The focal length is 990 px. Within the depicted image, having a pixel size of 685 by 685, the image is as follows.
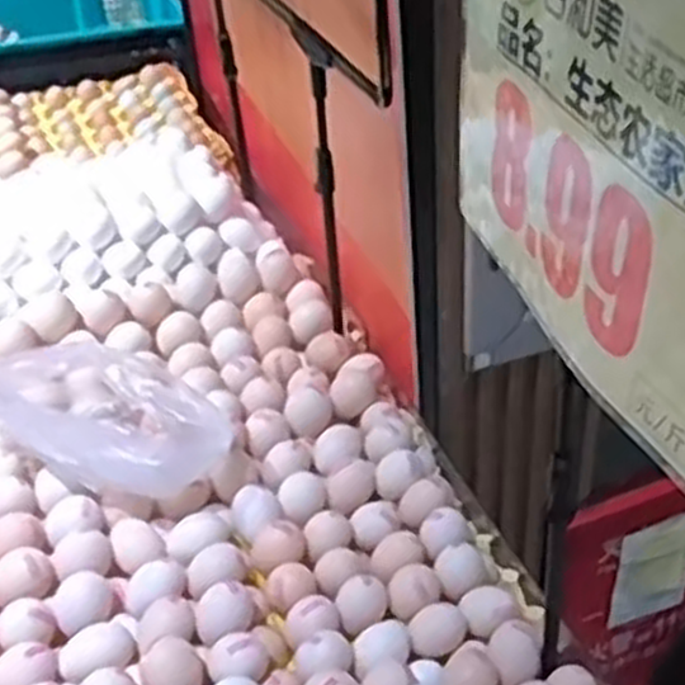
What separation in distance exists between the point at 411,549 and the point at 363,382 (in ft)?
0.729

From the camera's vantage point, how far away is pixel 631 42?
0.431m

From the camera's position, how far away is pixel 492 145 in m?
0.603

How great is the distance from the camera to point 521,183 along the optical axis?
578mm

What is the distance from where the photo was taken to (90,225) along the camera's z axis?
4.080 ft

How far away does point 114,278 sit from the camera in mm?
1234

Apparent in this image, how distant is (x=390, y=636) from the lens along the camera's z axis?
784 mm

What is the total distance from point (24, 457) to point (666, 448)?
2.197 ft

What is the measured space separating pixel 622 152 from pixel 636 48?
4.7 centimetres

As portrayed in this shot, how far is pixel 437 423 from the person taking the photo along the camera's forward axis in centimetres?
105.2

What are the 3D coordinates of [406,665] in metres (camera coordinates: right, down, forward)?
(0.050, 0.255, 0.766)

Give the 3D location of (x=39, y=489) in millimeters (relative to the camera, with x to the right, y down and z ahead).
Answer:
(-268, 136, 950)

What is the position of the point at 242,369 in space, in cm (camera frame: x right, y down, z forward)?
(-9.9, 3.1, 107.0)

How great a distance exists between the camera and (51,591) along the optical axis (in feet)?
2.797

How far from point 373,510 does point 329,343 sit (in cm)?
24.0

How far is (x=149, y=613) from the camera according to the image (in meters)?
0.802
